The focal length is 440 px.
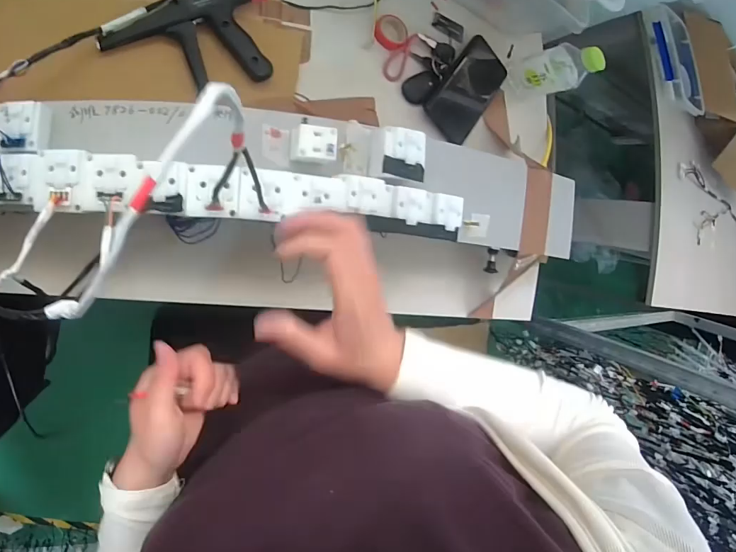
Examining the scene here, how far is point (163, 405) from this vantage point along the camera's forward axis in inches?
10.97

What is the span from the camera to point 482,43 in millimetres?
562

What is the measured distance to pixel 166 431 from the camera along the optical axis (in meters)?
0.280

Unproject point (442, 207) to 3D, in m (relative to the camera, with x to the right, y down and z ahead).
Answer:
(0.076, -0.067, 0.427)

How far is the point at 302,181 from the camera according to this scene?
1.253 ft

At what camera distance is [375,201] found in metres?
0.407

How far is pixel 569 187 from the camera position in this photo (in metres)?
0.572

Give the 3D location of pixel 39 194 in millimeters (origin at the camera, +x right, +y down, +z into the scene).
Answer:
(-268, -75, 283)

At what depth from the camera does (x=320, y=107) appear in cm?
49.7

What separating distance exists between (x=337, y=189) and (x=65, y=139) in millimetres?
262

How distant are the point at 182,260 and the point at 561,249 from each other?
49.8 centimetres

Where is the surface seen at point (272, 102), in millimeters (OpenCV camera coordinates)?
(-100, -199, 461)

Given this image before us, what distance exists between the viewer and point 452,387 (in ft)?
1.143

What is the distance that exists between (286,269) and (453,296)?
0.245 meters

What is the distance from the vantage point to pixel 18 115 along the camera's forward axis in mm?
260
